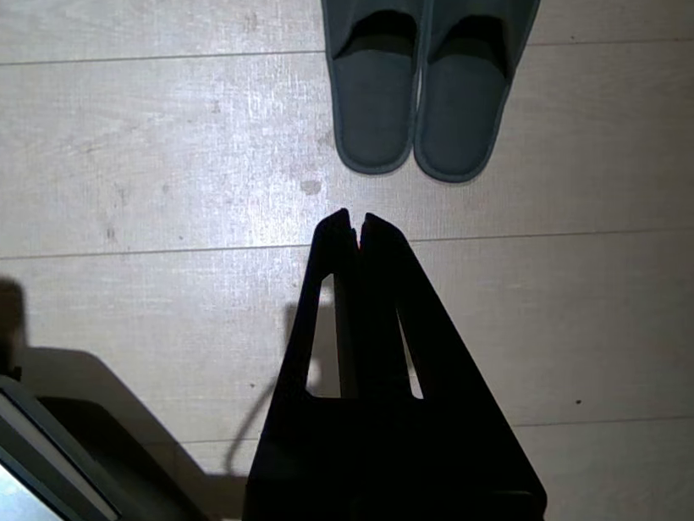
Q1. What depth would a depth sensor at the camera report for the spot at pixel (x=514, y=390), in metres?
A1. The depth is 0.583 meters.

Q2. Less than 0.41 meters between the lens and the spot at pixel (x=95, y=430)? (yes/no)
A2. No.

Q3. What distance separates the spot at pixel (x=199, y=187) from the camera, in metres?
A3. About 0.550 meters from the camera.

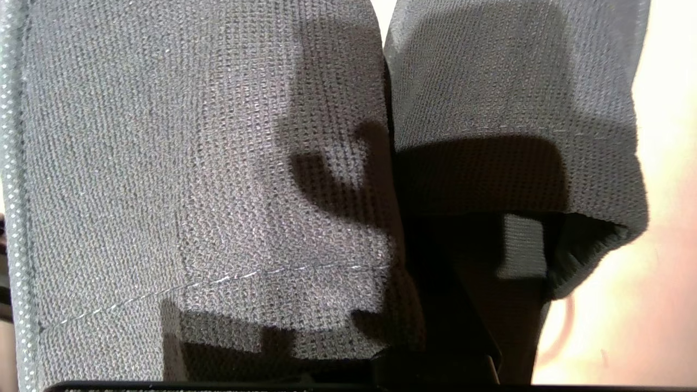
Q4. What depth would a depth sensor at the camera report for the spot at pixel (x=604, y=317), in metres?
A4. The depth is 0.435 meters.

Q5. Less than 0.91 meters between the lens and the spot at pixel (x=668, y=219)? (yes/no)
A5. Yes.

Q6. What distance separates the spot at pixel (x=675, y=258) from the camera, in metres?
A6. About 0.402 meters from the camera.

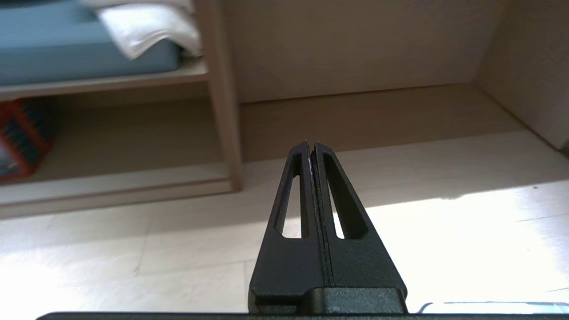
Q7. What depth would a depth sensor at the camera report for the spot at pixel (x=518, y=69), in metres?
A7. The depth is 1.180 meters.

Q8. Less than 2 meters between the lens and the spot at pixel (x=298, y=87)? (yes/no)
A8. Yes.

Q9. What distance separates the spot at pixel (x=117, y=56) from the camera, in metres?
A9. About 0.641 meters from the camera.

